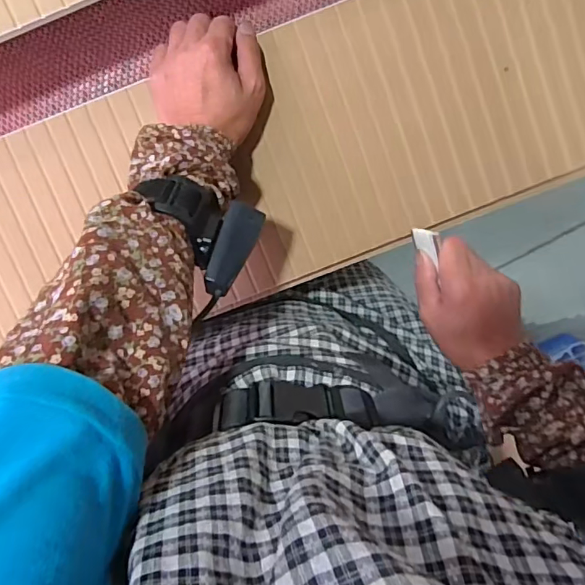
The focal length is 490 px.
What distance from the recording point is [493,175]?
470 millimetres

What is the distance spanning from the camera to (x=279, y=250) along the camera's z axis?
0.468m

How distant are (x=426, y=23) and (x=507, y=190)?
0.568 ft

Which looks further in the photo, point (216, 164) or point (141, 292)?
point (216, 164)

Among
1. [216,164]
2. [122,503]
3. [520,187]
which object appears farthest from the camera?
[520,187]

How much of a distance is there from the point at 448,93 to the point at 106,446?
1.309 ft

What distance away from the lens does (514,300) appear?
0.442m

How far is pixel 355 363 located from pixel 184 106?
0.821 feet

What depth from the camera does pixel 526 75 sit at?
17.47 inches

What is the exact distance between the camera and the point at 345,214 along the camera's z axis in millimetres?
465

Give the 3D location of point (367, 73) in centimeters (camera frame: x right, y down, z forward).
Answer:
(6.8, -20.1, 42.9)

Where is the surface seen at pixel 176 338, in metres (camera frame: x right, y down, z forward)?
(-0.073, 0.025, 0.308)

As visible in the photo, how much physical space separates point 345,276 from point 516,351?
28.8 cm

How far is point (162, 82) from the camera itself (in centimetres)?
38.5

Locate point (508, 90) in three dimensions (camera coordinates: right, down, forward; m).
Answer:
(0.197, -0.188, 0.445)

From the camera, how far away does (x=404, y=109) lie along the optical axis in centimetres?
44.2

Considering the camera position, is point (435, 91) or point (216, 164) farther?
point (435, 91)

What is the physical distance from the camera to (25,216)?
0.428 m

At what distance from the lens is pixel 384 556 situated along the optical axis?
8.00 inches

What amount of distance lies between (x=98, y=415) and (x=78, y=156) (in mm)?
277

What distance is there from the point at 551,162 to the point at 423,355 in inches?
8.99

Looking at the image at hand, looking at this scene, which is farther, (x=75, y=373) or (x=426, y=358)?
(x=426, y=358)

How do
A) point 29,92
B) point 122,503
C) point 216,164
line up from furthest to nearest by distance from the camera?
point 29,92, point 216,164, point 122,503
